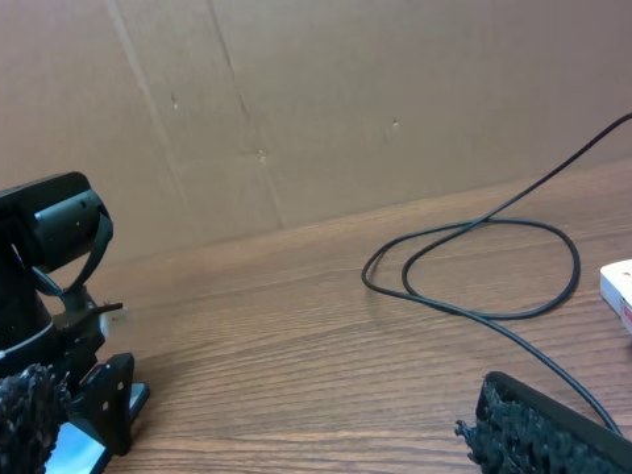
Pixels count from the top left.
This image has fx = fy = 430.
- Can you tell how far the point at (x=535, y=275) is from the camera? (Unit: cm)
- 40.7 centimeters
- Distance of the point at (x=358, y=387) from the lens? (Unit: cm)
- 34.1 centimeters
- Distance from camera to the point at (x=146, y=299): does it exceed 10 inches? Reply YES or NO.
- YES
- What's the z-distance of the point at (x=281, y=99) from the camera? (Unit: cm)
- 58.1 centimeters
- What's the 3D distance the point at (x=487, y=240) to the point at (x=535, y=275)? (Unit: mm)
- 79 millimeters
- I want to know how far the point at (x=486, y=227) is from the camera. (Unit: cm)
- 50.4 centimeters
